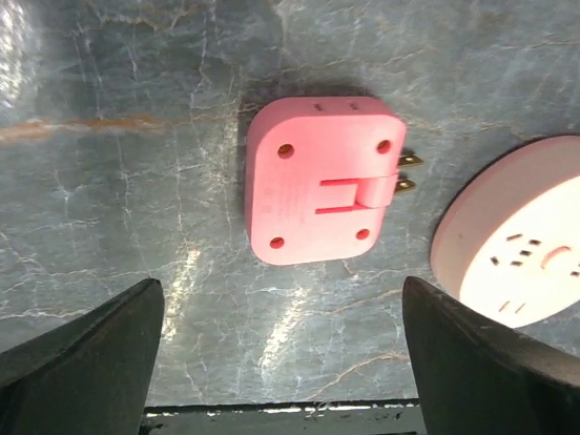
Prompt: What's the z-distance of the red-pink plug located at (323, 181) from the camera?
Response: about 6.5 in

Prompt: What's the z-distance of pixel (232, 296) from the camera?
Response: about 8.3 in

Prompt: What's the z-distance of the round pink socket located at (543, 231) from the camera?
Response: about 7.8 in

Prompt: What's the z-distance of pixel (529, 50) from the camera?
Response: about 6.9 in

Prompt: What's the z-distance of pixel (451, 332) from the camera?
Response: about 4.1 in

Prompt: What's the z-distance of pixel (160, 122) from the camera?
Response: about 5.9 in

